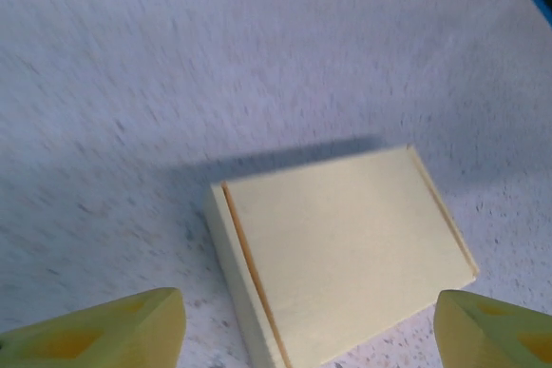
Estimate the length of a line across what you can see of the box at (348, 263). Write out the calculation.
True span ≈ 10.1 cm
Edge pixels: (317, 164), (371, 336)
Apparent span = sqrt((371 - 317)^2 + (336 - 164)^2) = 180 px
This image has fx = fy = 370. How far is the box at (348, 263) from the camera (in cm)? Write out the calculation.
Depth = focal length * true span / apparent span = 370 * 10.1 / 180 = 20.8 cm
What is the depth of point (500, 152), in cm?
38.7
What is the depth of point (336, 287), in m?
0.196
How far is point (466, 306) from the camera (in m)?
0.077
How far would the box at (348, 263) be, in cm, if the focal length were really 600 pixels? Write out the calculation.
Depth = focal length * true span / apparent span = 600 * 10.1 / 180 = 33.7 cm
